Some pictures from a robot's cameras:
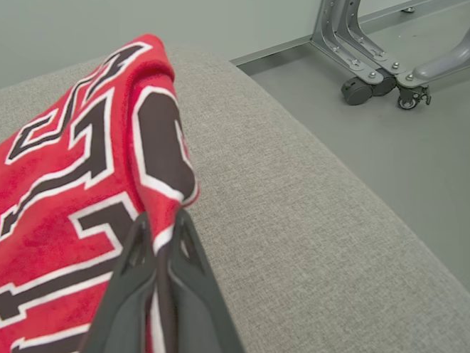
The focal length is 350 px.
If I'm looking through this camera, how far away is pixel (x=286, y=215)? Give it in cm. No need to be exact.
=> 22
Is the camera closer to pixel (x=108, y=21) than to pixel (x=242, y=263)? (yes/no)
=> No.
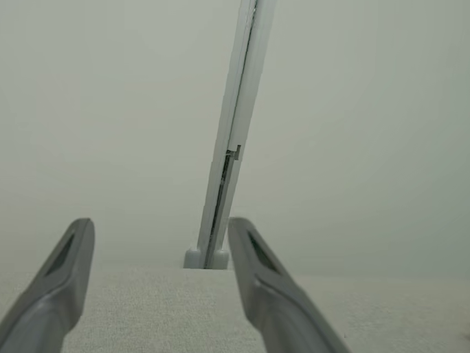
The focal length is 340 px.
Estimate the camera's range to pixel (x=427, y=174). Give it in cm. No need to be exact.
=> 96
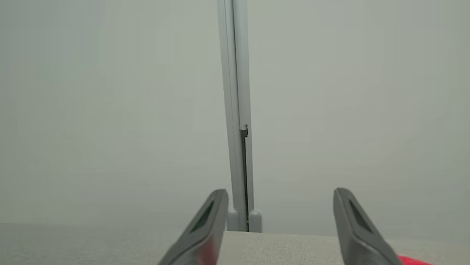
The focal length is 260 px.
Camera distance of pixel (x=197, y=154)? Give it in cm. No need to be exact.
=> 77
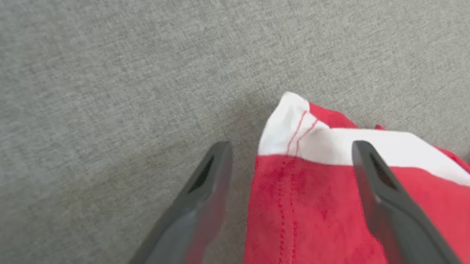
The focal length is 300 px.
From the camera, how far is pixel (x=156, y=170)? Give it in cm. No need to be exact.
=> 13
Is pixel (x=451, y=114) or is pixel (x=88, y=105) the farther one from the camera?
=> pixel (x=451, y=114)
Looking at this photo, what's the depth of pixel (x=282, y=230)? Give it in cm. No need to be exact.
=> 11
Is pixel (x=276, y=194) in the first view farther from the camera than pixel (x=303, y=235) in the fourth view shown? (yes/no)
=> Yes.
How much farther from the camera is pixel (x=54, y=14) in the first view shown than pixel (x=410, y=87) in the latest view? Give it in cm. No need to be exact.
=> 37
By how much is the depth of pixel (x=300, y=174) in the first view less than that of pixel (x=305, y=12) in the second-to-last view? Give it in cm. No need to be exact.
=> 38
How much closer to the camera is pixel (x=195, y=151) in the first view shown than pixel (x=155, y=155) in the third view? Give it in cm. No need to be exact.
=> 55
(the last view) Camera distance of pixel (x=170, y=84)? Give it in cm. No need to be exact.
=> 13
